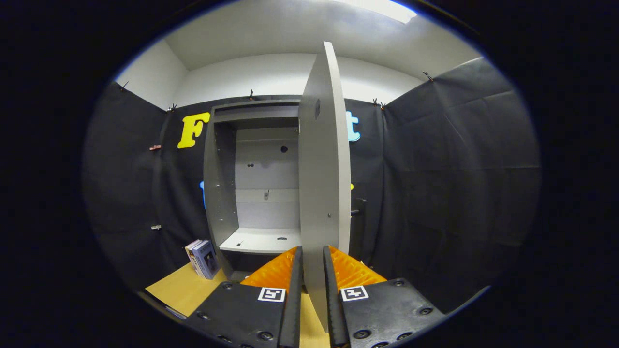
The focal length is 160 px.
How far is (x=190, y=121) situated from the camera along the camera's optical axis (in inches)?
31.29

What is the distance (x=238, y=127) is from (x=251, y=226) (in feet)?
1.909

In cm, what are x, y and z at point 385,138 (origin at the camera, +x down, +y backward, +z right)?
(-35.1, -103.9, 52.4)

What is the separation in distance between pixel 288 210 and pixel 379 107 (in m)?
1.084

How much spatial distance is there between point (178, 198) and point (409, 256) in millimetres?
1569

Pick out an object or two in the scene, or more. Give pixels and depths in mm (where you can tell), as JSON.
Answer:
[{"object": "grey shoe cabinet", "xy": [220, 183], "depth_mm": 562}, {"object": "cabinet door", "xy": [322, 169]}, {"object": "pale shelf", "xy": [256, 239], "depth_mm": 579}]

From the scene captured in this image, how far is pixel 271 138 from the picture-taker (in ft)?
2.465

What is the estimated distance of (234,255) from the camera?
594 millimetres

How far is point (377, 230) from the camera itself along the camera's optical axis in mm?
1036

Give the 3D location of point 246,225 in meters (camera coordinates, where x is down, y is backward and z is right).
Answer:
(0.268, -0.738, -0.346)

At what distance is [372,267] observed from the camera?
1.023 m

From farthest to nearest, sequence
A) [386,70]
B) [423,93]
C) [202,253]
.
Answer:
[386,70] → [423,93] → [202,253]

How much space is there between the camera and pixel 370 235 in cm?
103.0

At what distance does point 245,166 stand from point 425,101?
1.117 meters

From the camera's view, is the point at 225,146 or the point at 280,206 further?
the point at 280,206

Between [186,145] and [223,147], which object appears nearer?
[223,147]

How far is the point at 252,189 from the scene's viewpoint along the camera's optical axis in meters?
0.741

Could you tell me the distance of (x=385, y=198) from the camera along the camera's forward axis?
1.017 meters
